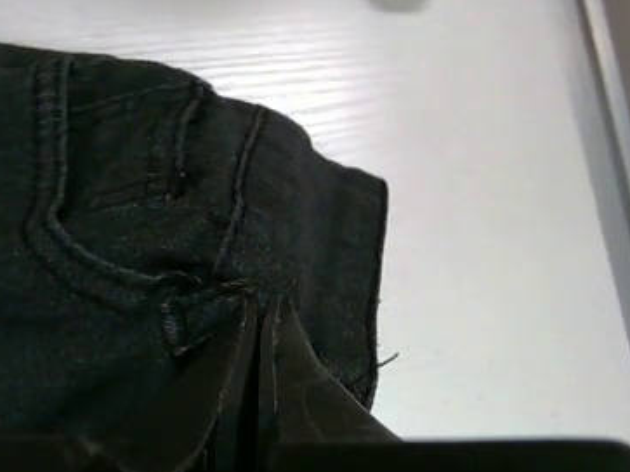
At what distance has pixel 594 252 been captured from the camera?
34.3 centimetres

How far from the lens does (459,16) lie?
1.106ft

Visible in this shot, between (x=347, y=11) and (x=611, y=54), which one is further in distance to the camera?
(x=611, y=54)

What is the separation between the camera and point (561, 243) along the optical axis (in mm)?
338

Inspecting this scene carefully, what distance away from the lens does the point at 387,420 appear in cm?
30.1

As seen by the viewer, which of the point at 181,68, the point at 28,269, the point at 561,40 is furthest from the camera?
the point at 561,40

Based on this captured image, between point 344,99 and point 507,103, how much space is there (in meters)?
0.085

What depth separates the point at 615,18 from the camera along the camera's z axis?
1.218 feet

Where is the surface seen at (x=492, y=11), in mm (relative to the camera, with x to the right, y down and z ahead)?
(88, -112, 343)

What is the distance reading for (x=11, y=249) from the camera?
24.3cm

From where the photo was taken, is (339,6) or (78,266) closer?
(78,266)

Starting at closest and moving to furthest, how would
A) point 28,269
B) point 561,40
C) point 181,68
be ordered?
point 28,269 < point 181,68 < point 561,40

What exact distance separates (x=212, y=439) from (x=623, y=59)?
0.364 meters

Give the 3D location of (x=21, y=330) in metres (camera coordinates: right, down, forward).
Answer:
(-0.105, 0.034, 0.241)

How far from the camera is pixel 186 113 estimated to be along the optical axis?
0.266 m

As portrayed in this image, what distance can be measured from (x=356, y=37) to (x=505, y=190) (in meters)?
0.102

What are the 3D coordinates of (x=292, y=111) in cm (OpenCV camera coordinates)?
(-1.0, -5.6, 30.7)

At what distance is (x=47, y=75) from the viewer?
0.848 ft

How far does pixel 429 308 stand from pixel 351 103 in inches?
3.93

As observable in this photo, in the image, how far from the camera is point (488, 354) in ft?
1.045

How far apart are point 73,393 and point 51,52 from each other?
0.442ft

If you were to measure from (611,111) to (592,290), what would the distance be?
99 millimetres

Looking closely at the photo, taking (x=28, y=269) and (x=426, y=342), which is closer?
(x=28, y=269)
